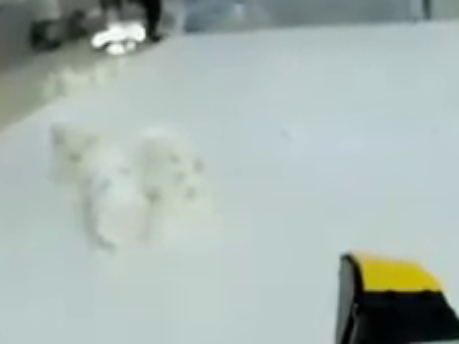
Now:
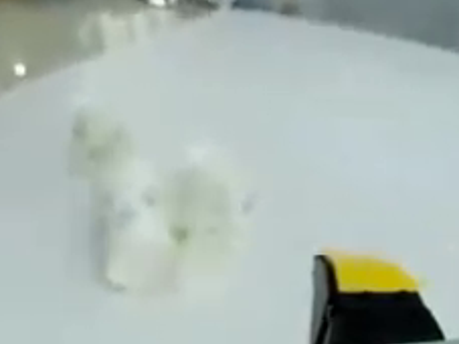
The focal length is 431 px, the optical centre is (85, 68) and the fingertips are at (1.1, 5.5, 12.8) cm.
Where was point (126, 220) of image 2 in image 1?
[105, 190]
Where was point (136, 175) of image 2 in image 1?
[110, 155]
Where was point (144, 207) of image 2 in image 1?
[119, 176]
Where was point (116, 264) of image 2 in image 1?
[101, 223]
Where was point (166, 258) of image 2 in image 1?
[143, 215]
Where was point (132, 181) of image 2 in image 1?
[107, 160]
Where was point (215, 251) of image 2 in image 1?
[184, 208]
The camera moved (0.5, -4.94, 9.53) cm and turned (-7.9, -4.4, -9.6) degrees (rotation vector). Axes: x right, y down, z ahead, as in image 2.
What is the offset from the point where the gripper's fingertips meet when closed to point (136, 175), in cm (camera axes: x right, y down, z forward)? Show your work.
Match in image 1: (110, 155)
Lens distortion: small
With the camera's turn undone = (110, 155) rotated by (7.9, 4.4, 9.6) degrees = (133, 101)
Disparity in y = 101 − 175 = -74 px
Pixels from centre = 101 − 68 = 33 px
Depth = (focal length × move down − pixels from centre × move ahead) / disparity = (431 × (-4.94) − 33 × 9.53) / (-74) = (-2129.14 − 314.49) / (-74) = -2443.63 / (-74) = 33.0 cm
Right of the camera ≈ 4.0 cm
Down from the camera ≈ 8.4 cm
Offset = (right, down, depth) − fingertips = (4.0, 8.4, 33.0) − (1.1, 5.5, 12.8) = (2.9, 2.9, 20.2) cm
Is that point where the fingertips would close? no
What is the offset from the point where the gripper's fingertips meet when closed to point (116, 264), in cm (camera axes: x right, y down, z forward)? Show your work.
Match in image 1: (101, 223)
Lens distortion: noticeable, but triangulation still works here
With the camera's turn undone = (101, 223) rotated by (7.9, 4.4, 9.6) degrees = (113, 163)
Disparity in y = 163 − 264 = -101 px
Pixels from centre = 163 − 68 = 95 px
Depth = (focal length × move down − pixels from centre × move ahead) / disparity = (431 × (-4.94) − 95 × 9.53) / (-101) = (-2129.14 − 905.35) / (-101) = -3034.49 / (-101) = 30.0 cm
Right of the camera ≈ 2.4 cm
Down from the camera ≈ 14.8 cm
Offset = (right, down, depth) − fingertips = (2.4, 14.8, 30.0) − (1.1, 5.5, 12.8) = (1.3, 9.3, 17.2) cm
Is that point where the fingertips would close? no
